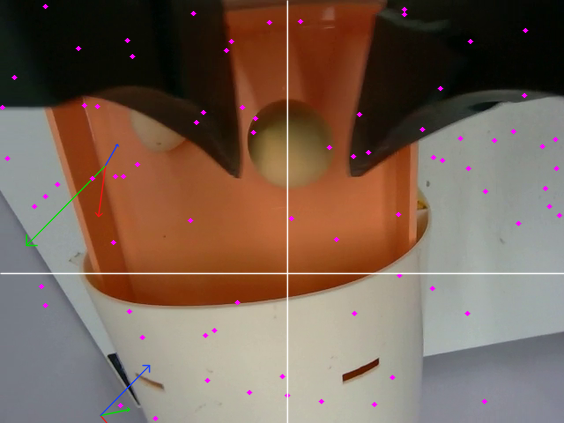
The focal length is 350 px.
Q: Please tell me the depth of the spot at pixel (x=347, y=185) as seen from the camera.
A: ~20.0 cm
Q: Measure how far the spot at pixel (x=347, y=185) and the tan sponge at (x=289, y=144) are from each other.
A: ~7.2 cm
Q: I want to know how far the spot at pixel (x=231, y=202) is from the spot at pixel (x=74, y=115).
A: ~10.1 cm
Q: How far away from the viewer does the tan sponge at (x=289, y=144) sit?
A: ~13.8 cm
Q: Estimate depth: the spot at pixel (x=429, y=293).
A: ~43.7 cm
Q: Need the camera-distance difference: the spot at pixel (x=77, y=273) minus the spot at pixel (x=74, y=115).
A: ~26.2 cm
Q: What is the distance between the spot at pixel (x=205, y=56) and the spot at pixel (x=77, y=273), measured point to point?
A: ~46.8 cm
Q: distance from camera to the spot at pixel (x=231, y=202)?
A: ~21.3 cm
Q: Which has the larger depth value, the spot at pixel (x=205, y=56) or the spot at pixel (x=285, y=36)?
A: The spot at pixel (x=285, y=36)
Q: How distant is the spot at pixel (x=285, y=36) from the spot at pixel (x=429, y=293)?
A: ~37.5 cm
